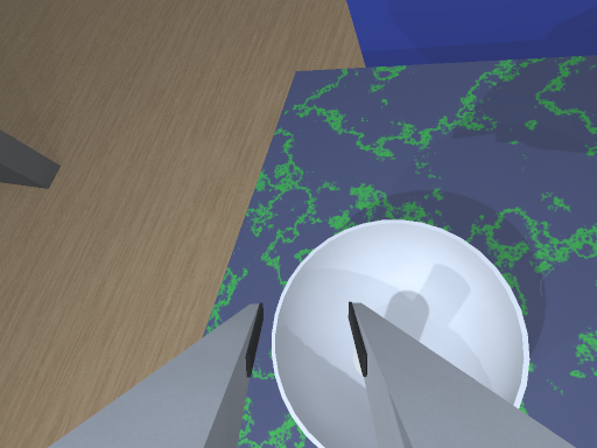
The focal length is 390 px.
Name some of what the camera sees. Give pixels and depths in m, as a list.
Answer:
- bowl [411,295]: 0.321 m

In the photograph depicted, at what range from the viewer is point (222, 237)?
4.284 ft

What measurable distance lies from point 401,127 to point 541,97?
0.407ft

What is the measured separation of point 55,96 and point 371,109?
2224mm

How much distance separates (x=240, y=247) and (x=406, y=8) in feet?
1.548

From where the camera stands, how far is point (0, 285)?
1.620m

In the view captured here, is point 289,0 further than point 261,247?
Yes

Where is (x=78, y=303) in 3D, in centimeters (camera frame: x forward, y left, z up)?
(141.9, 79.5, -28.9)

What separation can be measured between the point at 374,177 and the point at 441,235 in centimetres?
11.9

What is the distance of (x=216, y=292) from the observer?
48.34 inches

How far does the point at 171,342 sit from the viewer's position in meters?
1.213

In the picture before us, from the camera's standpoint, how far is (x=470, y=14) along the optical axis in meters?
0.590

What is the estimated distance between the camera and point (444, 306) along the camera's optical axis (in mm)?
307

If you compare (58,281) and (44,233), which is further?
(44,233)

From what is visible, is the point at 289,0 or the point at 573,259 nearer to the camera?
the point at 573,259

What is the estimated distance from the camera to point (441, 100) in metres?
0.392

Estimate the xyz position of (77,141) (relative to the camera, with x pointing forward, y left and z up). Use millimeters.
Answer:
(1837, 1034, 385)

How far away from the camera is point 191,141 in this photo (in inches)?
61.02
